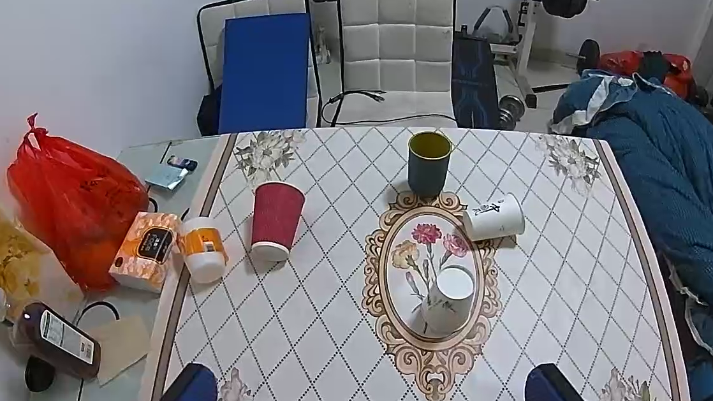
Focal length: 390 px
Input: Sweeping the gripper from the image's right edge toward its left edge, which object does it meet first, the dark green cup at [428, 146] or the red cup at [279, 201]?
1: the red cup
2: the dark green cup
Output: 2
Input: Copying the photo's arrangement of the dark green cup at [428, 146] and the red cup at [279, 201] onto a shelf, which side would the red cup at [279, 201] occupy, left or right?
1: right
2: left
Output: 2
